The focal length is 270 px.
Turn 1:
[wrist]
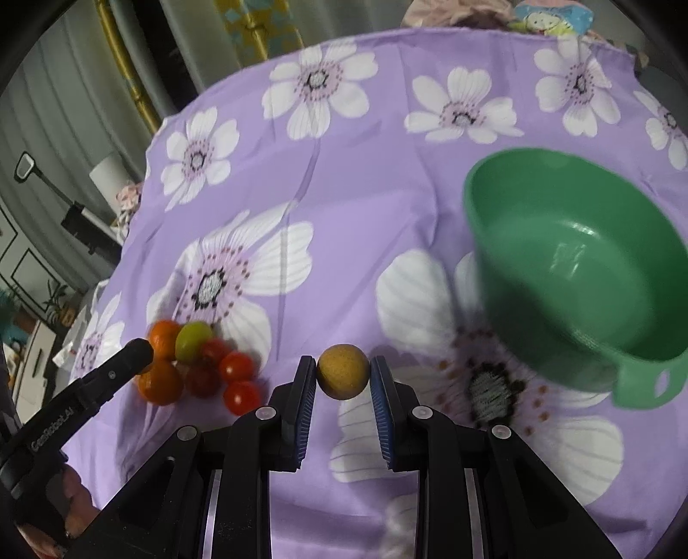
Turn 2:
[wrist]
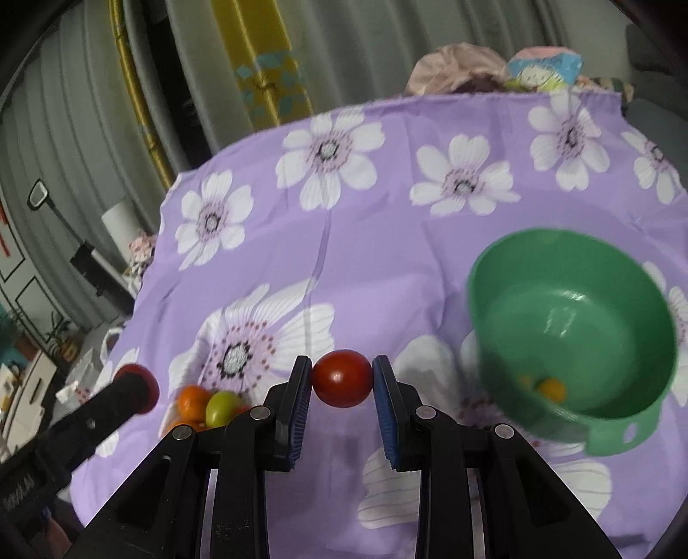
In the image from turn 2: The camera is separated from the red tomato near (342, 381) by 10.9 cm.
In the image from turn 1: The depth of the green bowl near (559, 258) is 17.5 cm.
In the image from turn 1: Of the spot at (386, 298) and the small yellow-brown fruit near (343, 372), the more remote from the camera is the spot at (386, 298).
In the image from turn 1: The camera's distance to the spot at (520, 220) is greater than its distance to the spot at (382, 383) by 10.0 cm.
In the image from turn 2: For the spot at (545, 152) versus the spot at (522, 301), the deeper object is the spot at (545, 152).
